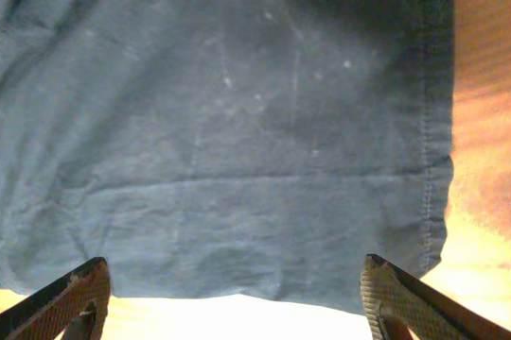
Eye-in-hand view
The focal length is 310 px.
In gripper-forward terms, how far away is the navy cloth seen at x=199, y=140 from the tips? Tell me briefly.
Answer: Looks like 0.120 m.
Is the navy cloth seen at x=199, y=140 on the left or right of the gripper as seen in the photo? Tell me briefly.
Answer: Left, no doubt.
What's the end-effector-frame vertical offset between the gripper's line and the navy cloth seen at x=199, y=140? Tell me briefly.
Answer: Should be 0.004 m up.
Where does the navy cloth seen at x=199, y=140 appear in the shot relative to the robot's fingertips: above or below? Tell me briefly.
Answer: The navy cloth seen at x=199, y=140 appears above the robot's fingertips in the shot.
